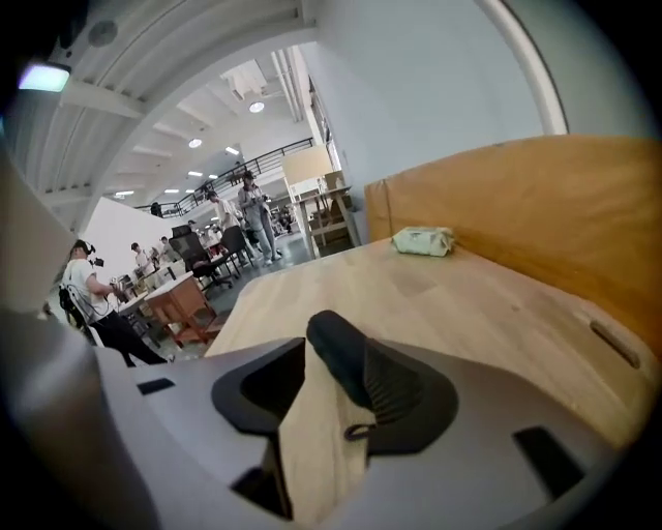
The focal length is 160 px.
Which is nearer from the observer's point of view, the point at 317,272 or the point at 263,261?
the point at 317,272

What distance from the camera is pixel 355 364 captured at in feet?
0.428

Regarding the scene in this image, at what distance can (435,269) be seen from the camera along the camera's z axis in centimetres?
31.3

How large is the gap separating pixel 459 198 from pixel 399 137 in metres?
0.471

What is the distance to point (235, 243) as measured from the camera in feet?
7.534

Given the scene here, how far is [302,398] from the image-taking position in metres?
0.155

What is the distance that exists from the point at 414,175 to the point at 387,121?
15.49 inches

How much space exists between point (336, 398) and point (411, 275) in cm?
27.9

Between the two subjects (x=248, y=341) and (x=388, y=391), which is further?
(x=248, y=341)

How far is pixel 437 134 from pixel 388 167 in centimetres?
45.5

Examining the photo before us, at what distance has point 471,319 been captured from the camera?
17.4cm

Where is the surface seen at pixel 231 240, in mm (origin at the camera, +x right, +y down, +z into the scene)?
(-1573, -336, 2224)

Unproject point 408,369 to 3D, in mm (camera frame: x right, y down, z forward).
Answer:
(38, 52, 63)

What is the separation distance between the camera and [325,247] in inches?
90.32

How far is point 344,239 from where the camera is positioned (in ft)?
7.773

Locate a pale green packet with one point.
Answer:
(421, 239)

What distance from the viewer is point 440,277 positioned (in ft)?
0.931

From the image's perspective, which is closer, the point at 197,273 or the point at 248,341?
the point at 248,341
